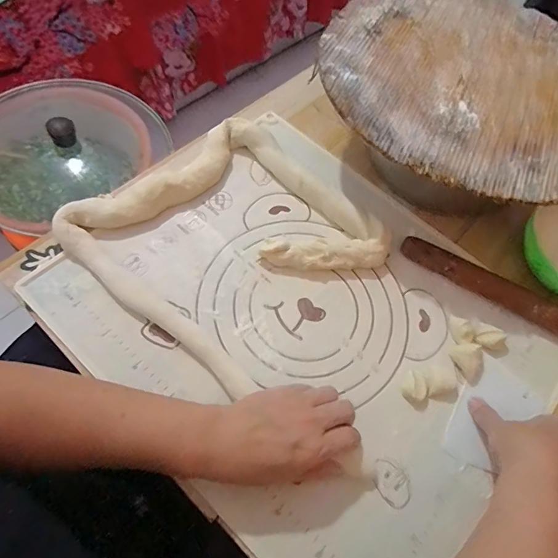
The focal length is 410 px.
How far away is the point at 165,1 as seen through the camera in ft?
3.12

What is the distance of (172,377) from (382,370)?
21.7 centimetres

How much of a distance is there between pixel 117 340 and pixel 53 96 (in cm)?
53.8

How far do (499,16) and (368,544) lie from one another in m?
0.64

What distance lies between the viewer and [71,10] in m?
0.82

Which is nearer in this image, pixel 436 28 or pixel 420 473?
pixel 420 473

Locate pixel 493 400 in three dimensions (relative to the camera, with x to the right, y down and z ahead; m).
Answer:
(0.225, 0.128, 0.428)

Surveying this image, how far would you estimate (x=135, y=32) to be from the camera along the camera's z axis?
0.94 meters

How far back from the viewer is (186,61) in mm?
1114

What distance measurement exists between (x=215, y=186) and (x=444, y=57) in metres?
0.31

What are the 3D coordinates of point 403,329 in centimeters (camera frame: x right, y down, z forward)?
(13.9, 5.6, 45.3)

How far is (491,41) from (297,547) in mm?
601

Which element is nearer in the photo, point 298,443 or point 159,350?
point 298,443

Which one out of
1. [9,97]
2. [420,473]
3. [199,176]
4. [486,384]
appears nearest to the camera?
[420,473]

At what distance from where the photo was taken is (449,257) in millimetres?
467

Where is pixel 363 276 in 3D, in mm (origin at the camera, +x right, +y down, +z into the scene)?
(99, -3, 479)

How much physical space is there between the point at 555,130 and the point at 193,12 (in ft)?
2.99

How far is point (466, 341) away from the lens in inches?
17.19

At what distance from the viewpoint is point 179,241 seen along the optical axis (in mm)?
476

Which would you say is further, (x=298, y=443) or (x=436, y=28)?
(x=436, y=28)

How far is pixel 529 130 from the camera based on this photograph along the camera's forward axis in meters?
0.44

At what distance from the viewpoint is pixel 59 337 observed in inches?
16.48

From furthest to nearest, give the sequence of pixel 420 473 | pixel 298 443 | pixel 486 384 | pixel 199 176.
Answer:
pixel 199 176
pixel 486 384
pixel 420 473
pixel 298 443
